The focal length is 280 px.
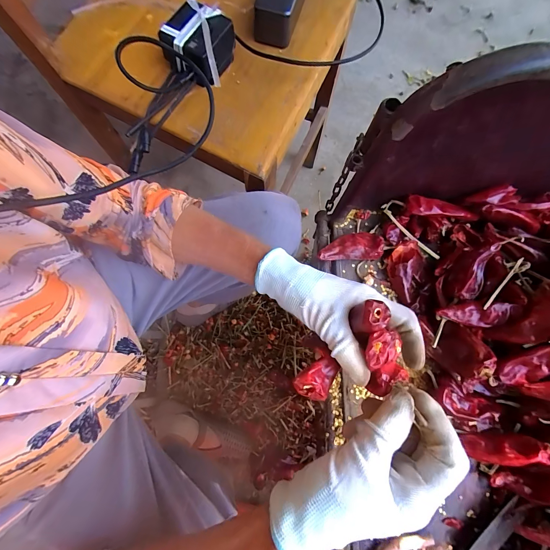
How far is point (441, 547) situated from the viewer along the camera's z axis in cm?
29.2

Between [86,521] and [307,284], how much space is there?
13.98 inches

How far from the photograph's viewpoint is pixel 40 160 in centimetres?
23.6

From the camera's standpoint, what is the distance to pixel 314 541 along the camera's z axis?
0.632 feet

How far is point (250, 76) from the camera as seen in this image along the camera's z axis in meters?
0.421

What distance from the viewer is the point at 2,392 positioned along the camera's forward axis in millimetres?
221

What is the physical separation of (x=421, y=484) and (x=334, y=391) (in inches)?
5.79

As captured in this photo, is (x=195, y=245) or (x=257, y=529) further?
(x=195, y=245)

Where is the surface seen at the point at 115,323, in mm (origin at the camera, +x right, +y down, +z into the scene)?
(-201, 61, 355)

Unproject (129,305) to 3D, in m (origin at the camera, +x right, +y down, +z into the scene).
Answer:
(-0.211, 0.044, 0.409)

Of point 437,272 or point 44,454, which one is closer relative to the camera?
point 44,454

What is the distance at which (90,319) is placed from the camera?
0.307 meters

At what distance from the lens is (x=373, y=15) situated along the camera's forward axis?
1.055 metres

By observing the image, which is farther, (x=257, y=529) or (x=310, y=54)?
(x=310, y=54)

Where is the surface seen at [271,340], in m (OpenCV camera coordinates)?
(-0.008, 0.147, 0.634)

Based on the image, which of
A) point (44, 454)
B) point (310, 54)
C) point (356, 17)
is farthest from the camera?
point (356, 17)

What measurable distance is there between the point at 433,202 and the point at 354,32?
3.955 feet

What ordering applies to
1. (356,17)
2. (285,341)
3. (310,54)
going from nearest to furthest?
(310,54) → (285,341) → (356,17)

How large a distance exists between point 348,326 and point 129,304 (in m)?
0.322

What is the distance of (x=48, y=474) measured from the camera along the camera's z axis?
25.2 centimetres

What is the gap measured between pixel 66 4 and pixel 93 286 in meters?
1.389

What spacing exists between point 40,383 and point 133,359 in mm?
121

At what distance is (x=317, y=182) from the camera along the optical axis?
87.1 cm
